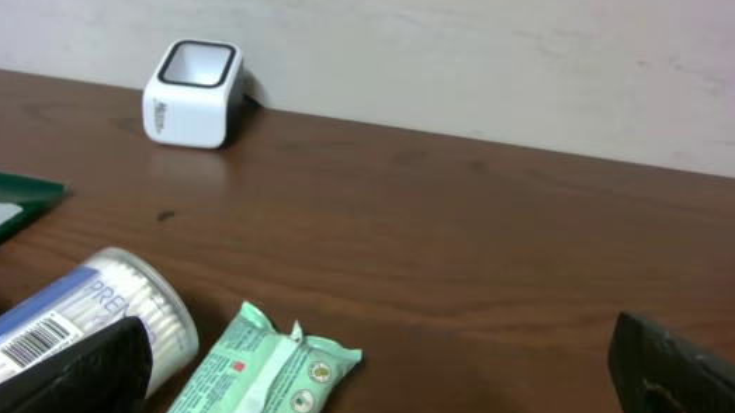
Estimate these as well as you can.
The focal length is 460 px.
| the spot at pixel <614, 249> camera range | 434 mm. |
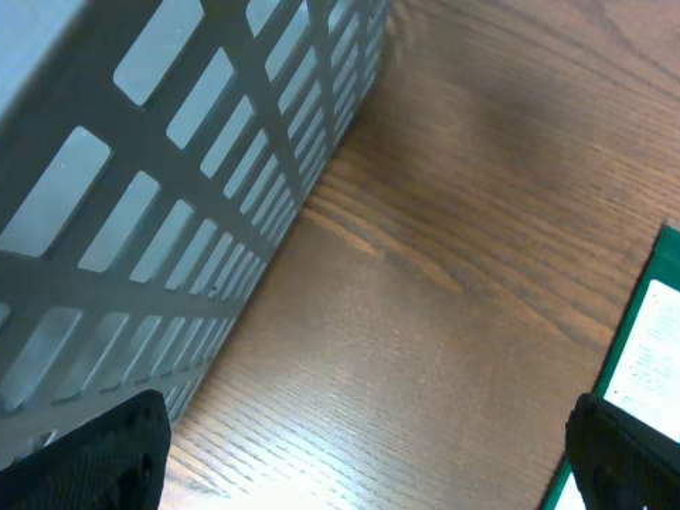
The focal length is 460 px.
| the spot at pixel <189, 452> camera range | 306 mm. |
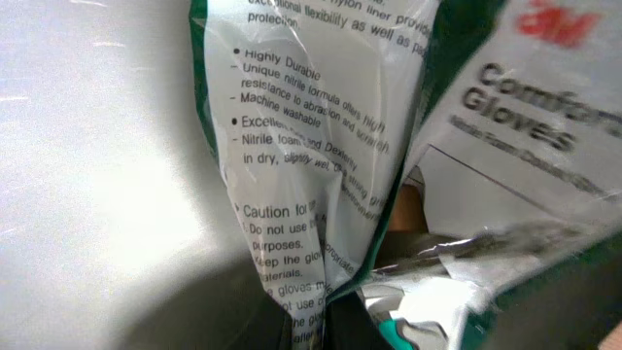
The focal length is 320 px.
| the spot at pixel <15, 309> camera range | 125 mm. |
